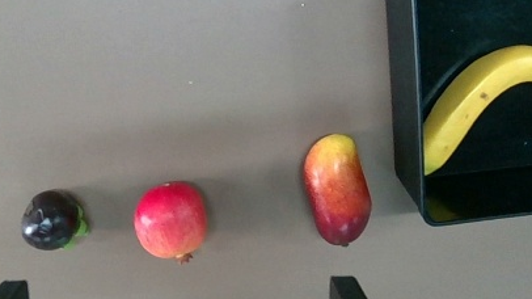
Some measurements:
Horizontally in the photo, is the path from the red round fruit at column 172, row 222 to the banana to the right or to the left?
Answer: Right
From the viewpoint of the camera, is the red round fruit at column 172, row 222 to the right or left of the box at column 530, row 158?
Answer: Left
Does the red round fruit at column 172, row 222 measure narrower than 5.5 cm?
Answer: No
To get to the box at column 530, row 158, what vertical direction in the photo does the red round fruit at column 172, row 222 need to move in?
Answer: Up
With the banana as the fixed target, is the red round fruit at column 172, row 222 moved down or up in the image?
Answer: Up
